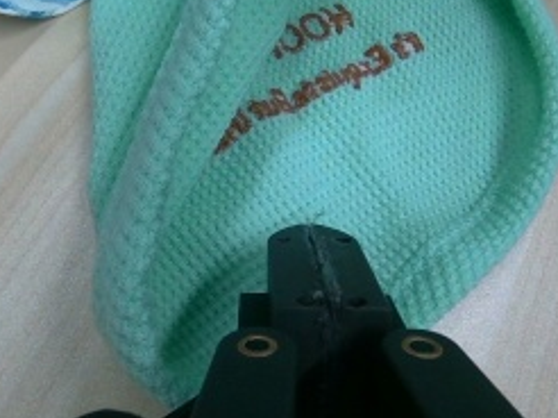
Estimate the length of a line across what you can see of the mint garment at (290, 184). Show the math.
Physical span ≈ 11.7 cm
Edge pixels: (91, 184), (550, 184)
Span in pixels = 550 - 91 = 459 px
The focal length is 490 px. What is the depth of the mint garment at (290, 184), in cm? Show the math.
Distance = focal length × physical span / span in pixels = 490 × 11.7 / 459 = 12.5 cm
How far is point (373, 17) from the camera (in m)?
0.141
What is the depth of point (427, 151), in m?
0.131
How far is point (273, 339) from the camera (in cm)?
7.1
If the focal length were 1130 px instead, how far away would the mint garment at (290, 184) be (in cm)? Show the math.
Distance = focal length × physical span / span in pixels = 1130 × 11.7 / 459 = 28.8 cm
